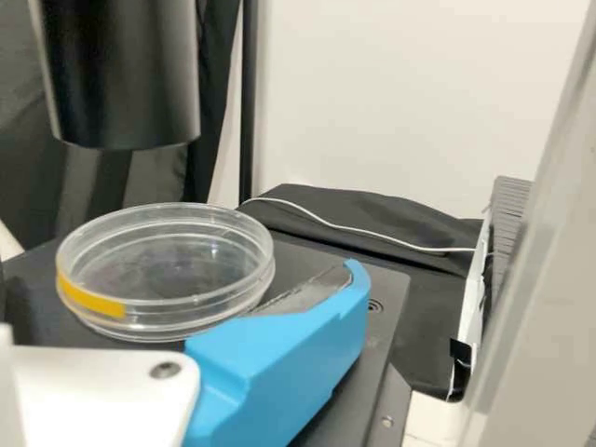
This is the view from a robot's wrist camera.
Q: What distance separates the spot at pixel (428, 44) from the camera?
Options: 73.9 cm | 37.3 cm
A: 73.9 cm
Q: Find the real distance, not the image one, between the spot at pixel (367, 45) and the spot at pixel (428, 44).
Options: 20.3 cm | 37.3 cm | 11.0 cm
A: 11.0 cm
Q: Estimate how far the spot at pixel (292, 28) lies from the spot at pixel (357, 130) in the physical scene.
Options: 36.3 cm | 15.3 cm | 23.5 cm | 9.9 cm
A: 23.5 cm
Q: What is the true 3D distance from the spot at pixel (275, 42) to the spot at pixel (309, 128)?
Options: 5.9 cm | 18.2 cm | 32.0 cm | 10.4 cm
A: 18.2 cm
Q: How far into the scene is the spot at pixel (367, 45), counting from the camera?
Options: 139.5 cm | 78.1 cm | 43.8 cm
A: 78.1 cm
